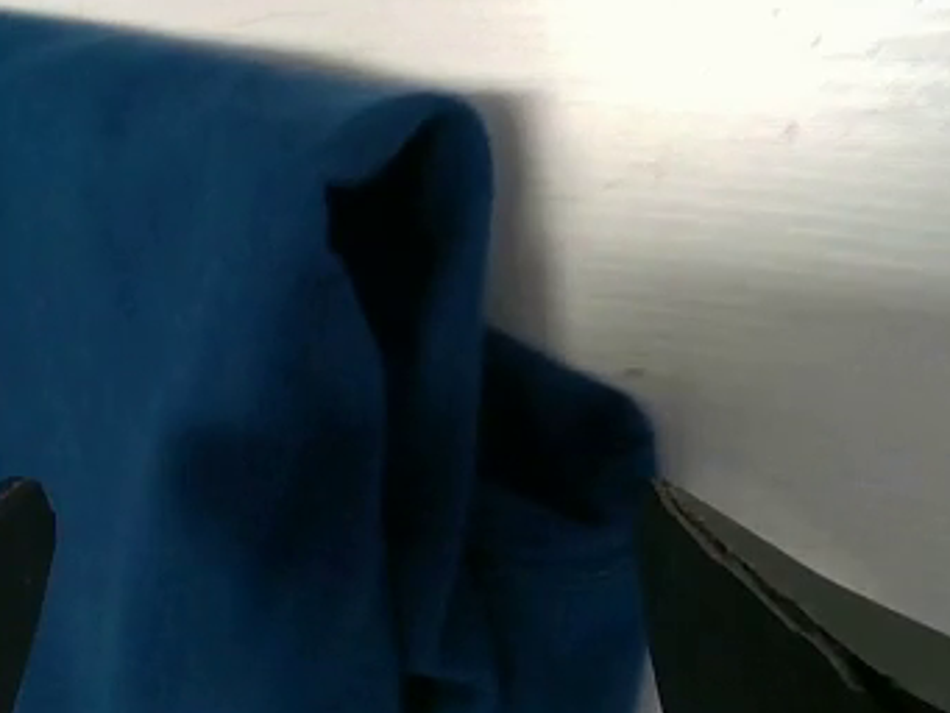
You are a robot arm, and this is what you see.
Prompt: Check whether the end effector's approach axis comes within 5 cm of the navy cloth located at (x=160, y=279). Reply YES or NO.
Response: YES

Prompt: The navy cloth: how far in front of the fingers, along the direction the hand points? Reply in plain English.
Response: Still 4.1 cm.

